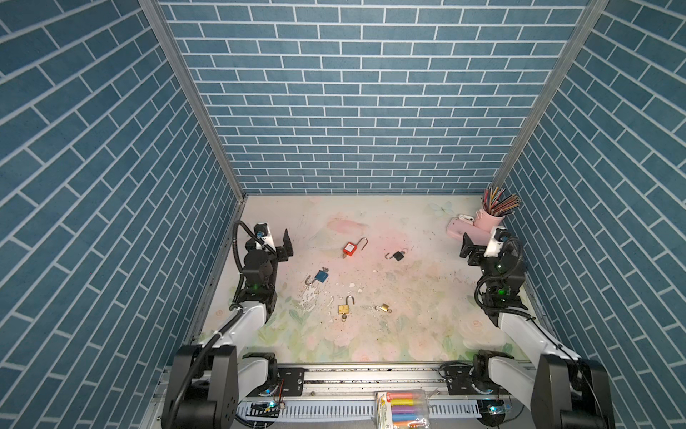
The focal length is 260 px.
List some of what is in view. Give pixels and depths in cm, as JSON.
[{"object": "small brass padlock", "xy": [385, 307], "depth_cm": 89.2}, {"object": "large brass padlock", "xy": [342, 309], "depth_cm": 88.4}, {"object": "coloured pencils bunch", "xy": [494, 201], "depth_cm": 105.9}]
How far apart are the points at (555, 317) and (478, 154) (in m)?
0.665
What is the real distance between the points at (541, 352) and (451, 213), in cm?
76.2
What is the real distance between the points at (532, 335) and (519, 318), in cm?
6.0
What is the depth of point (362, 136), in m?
1.031
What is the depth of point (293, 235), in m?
1.091
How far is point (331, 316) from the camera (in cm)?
87.6
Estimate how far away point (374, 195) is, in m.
1.257
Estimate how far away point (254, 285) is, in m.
0.658
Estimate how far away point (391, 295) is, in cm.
92.5
